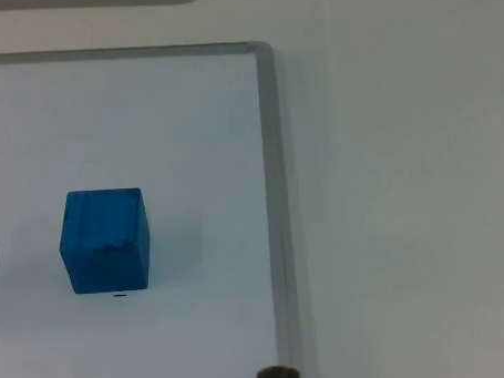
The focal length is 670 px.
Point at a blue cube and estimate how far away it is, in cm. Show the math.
Pixel: (104, 242)
Edge pixels: (102, 190), (107, 291)
Apparent size = √((107 - 102)² + (291 - 190)²) = 101 px
Physical size ≈ 6.7 cm
Distance = focal length × physical size / apparent size = 670 × 6.7 / 101 = 44.4 cm
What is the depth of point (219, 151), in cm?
54.3
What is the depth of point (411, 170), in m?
0.529
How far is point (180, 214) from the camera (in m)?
0.500
